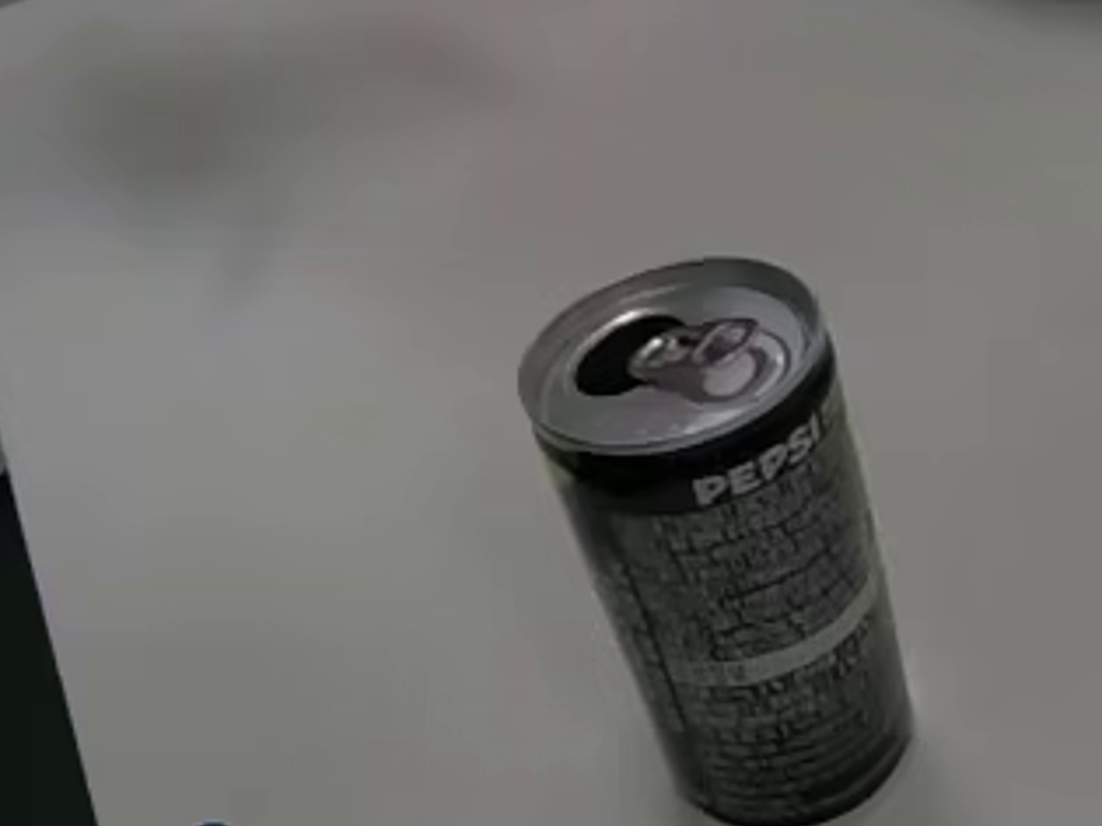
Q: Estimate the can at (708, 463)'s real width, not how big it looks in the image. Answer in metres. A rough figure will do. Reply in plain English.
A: From the image, the width of the can at (708, 463) is estimated at 0.05 m.
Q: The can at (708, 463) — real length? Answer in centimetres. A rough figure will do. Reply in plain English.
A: Measured along its longest side, the can at (708, 463) is about 11 cm.
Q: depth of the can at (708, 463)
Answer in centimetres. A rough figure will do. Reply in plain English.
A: From the lens, the can at (708, 463) is about 21 cm away.
